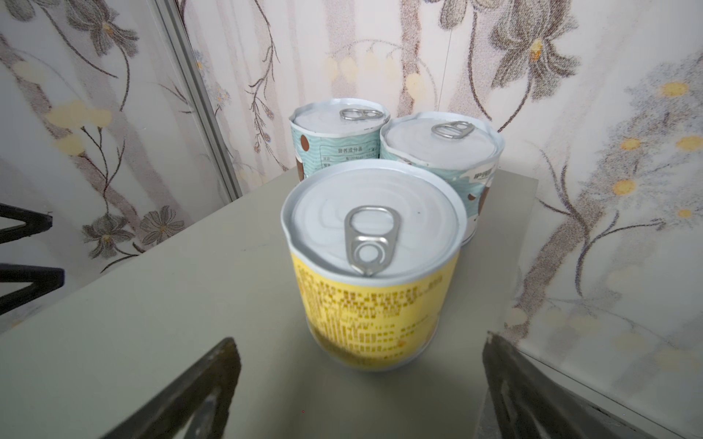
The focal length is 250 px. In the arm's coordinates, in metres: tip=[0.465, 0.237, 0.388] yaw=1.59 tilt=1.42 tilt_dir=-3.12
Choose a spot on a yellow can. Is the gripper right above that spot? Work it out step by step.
Yellow can: at (374, 304)
Spot straight below the gripper: (358, 352)
Error right in the picture ≈ 0.006 m
Error up in the picture ≈ 0.004 m
Picture right, in the arm's axes = (cos(yaw), sin(yaw)) = (cos(1.59), sin(1.59)) = (-0.019, 1.000)
Picture up, in the arm's axes = (-sin(yaw), cos(yaw)) = (-1.000, -0.019)
Move = error right × picture right + error up × picture up = 0.006 × (-0.019, 1.000) + 0.004 × (-1.000, -0.019) = (-0.004, 0.006) m
Target = tip + move = (0.465, 0.237) + (-0.004, 0.006) = (0.461, 0.243) m
Distance to move = √((-0.004)² + 0.006²) = 0.007 m
Lined up (within 0.02 m)? 0.007 < 0.02, so yes
